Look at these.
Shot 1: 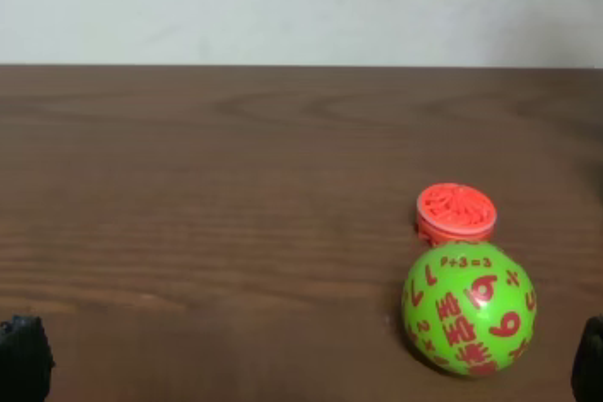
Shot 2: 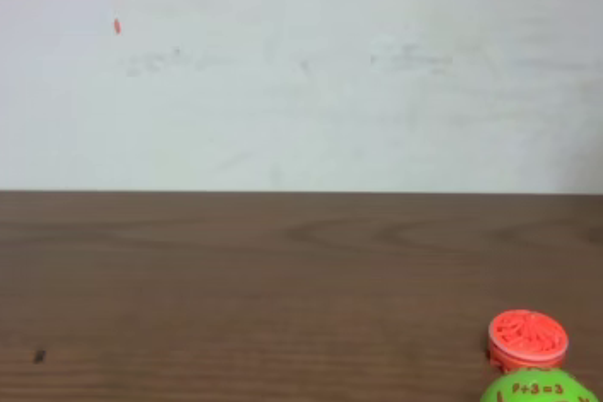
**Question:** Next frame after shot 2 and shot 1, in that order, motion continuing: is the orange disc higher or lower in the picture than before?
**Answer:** Higher

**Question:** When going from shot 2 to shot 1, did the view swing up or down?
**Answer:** Down

